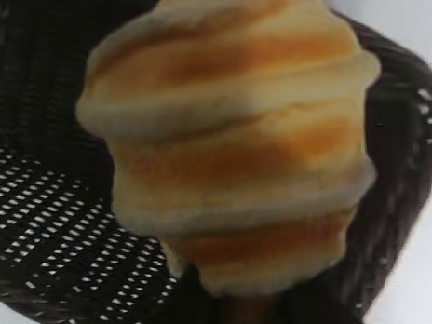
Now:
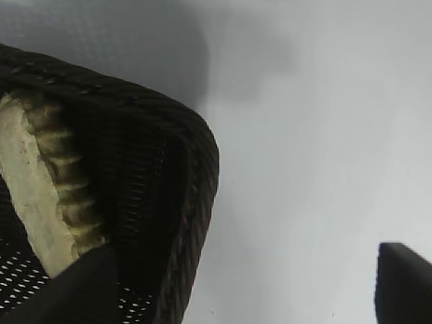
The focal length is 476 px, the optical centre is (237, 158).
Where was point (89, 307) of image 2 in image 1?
on the gripper
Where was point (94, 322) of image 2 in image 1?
on the gripper
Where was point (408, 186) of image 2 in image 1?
out of view
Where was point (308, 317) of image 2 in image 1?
out of view
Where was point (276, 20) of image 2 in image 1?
out of view
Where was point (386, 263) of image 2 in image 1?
on the gripper
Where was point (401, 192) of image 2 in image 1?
out of view
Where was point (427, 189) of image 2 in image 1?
out of view
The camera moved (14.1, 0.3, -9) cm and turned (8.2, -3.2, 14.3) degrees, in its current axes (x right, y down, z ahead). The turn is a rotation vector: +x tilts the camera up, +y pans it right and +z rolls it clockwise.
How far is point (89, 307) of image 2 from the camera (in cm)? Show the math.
Match in image 1: it moves with the camera, so can't triangulate
Depth ≈ 10.1 cm
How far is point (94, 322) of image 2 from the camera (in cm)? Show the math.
Match in image 1: it moves with the camera, so can't triangulate
Depth ≈ 10.4 cm
